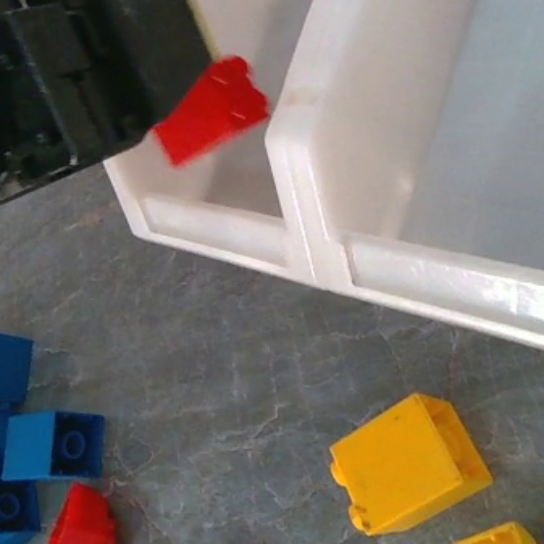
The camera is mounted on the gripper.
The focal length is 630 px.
Where would the yellow cube at 410,462 land, bottom or top, once the image is given a quarter-turn counterclockwise?
Answer:
top
In the picture, is moving to the yellow cube at 410,462 from the centre a move towards or away from the left edge?
Answer:
away from
